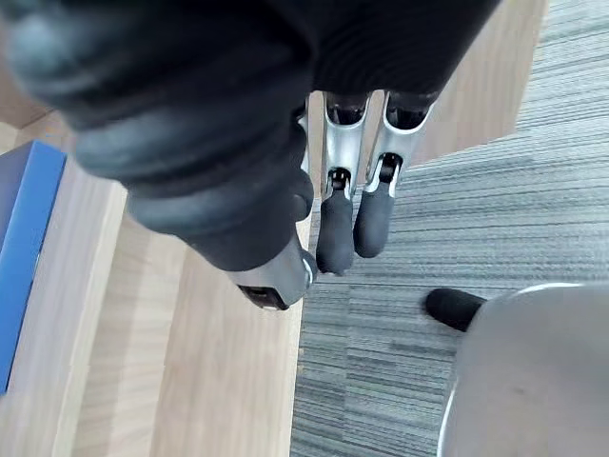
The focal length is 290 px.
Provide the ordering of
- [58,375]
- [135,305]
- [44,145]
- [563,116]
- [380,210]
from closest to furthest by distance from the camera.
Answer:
[380,210]
[58,375]
[44,145]
[563,116]
[135,305]

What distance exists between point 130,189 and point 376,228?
0.097m

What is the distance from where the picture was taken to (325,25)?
0.188 ft

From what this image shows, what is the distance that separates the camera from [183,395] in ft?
2.229

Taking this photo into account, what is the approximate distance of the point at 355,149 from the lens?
5.05 inches

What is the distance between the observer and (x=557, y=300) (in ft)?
0.604

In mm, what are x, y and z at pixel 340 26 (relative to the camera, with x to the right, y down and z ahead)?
(8, -42, 56)

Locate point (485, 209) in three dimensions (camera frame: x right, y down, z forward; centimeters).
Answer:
(36.5, -5.8, 55.2)

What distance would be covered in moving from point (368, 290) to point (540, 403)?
46.5 cm

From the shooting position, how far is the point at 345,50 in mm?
62

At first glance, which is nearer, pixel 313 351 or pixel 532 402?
pixel 532 402

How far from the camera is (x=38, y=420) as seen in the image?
0.262 metres

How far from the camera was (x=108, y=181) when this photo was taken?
0.300m

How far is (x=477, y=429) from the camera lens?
0.525ft

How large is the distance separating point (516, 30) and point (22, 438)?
0.701 m

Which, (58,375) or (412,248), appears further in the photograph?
(412,248)

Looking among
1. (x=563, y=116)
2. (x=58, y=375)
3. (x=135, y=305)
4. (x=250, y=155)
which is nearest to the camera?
(x=250, y=155)

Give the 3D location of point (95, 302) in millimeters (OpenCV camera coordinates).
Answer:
(-193, 60, 273)

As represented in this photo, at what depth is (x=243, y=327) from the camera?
2.157 feet

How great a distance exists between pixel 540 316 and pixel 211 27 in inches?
9.24

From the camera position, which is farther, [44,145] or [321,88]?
[44,145]

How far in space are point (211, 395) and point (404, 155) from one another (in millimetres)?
696

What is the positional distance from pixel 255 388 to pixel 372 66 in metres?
0.657
